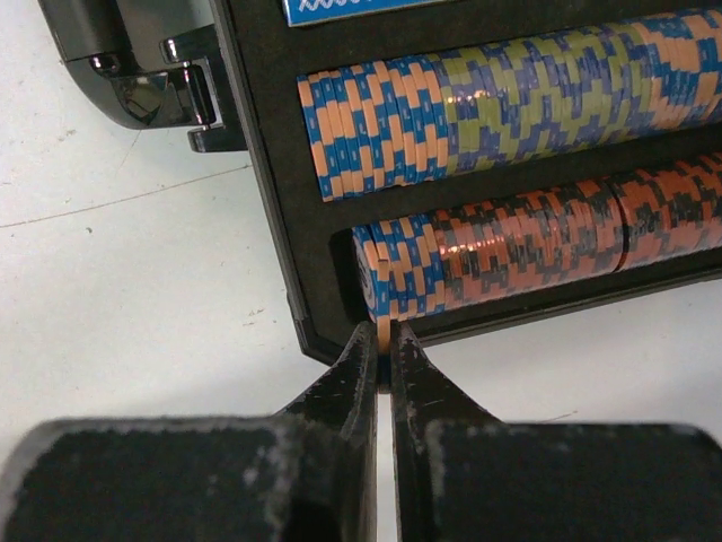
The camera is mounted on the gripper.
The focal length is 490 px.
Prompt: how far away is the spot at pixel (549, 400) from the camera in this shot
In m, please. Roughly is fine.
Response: 0.28 meters.

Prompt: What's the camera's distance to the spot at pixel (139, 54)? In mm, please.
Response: Its depth is about 172 millimeters.

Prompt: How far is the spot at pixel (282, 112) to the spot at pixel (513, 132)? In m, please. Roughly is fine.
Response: 0.07 meters or so.

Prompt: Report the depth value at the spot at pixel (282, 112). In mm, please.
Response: Roughly 149 millimeters from the viewpoint.

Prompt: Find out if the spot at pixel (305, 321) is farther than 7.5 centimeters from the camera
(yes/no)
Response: yes

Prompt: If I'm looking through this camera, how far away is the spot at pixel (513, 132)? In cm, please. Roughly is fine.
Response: Estimated at 14 centimeters.

